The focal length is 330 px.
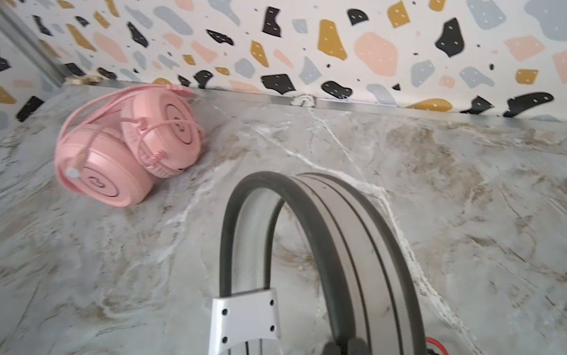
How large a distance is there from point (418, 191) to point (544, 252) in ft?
0.41

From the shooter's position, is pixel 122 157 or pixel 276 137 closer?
pixel 122 157

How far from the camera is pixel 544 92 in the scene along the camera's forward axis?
0.33 metres

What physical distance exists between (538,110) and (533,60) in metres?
0.07

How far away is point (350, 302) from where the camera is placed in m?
0.10

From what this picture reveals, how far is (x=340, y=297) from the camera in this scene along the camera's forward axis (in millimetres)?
99

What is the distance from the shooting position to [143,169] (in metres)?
0.43

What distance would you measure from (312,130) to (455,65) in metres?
0.19

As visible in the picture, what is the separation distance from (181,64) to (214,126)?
0.16 m

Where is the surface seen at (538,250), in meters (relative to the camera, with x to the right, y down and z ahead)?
(0.225, 0.061, 0.260)

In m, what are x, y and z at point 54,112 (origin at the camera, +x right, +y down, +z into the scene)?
(-0.409, -0.112, 0.696)

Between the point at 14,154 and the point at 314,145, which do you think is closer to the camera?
the point at 314,145

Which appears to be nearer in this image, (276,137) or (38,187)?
(276,137)

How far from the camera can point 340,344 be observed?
0.09 meters

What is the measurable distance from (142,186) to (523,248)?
1.372ft

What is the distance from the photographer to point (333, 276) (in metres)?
0.10

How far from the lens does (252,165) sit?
1.457 feet

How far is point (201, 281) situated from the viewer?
1.216 feet

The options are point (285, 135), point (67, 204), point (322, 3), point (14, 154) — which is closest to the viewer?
point (322, 3)

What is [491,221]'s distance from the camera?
0.29 metres

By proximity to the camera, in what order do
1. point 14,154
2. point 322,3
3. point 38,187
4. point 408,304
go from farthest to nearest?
point 14,154, point 38,187, point 322,3, point 408,304

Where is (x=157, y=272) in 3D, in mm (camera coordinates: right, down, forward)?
(-133, 97, 398)

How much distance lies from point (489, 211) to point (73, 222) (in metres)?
0.51
